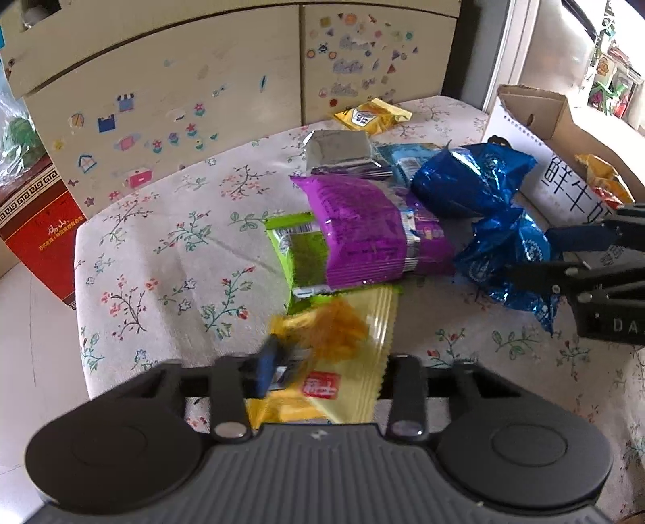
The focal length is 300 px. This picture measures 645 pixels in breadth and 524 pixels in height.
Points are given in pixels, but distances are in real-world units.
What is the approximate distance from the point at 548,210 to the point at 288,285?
0.820ft

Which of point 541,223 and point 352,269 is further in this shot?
point 541,223

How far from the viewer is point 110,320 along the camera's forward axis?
6.81 inches

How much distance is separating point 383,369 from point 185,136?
0.879 ft

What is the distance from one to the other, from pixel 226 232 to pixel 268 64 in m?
0.17

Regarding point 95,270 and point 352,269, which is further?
point 95,270

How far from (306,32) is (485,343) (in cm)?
31.2

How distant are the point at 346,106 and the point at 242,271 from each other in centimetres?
25.9

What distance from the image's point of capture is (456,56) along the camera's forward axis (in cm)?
39.5

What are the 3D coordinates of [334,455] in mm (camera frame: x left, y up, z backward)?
(-3, -38, -53)

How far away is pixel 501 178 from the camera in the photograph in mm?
165

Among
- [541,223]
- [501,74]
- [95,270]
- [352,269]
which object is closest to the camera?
[352,269]

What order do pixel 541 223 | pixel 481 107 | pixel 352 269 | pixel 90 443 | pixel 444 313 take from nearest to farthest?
pixel 90 443 < pixel 352 269 < pixel 444 313 < pixel 541 223 < pixel 481 107

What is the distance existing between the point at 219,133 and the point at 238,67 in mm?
71

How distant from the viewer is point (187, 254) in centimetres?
20.8

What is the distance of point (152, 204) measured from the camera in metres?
0.24

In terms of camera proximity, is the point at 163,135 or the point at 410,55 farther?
the point at 410,55

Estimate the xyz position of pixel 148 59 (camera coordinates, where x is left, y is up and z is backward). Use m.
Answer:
(0.141, 0.175, -0.172)

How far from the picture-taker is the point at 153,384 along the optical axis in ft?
0.25

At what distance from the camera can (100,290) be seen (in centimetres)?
18.8

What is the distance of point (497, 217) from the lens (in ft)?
0.55

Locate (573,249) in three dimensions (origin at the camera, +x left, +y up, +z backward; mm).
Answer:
(-173, 14, -149)

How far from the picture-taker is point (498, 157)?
0.17 metres
